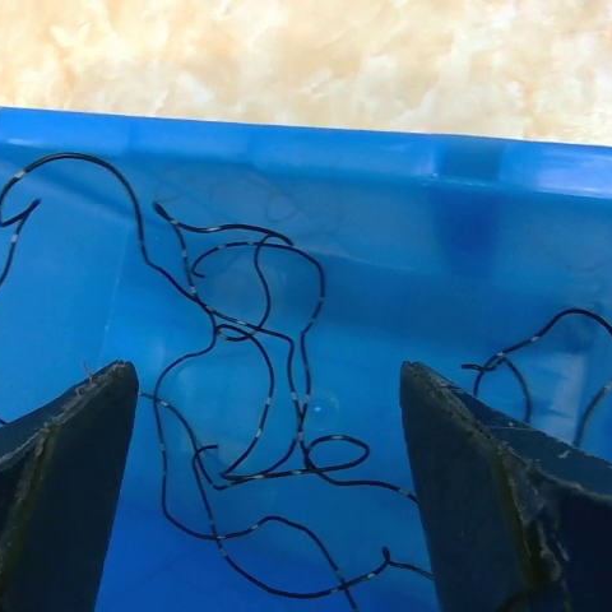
The distance from the fingertips to the blue bin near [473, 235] is 7 centimeters.
